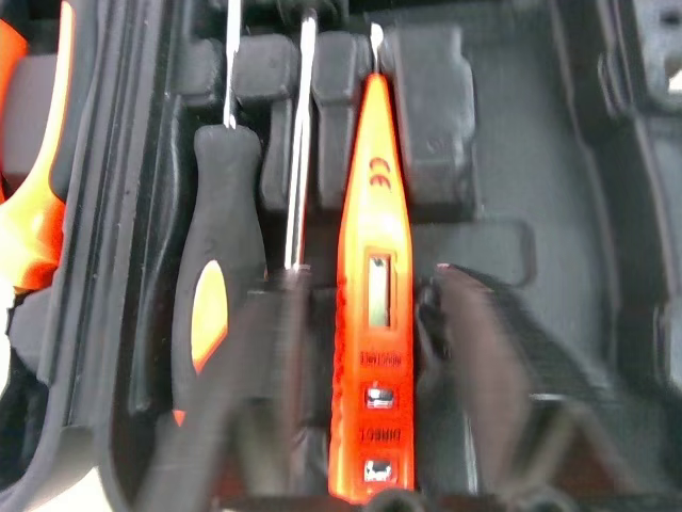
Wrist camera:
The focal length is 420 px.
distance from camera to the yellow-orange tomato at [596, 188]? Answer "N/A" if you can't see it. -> N/A
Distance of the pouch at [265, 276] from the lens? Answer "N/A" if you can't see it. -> N/A
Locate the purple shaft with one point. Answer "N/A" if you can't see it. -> N/A
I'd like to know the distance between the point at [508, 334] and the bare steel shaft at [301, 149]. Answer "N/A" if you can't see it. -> ~7.0 cm
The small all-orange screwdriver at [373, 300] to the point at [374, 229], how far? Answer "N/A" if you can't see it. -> ~1.7 cm
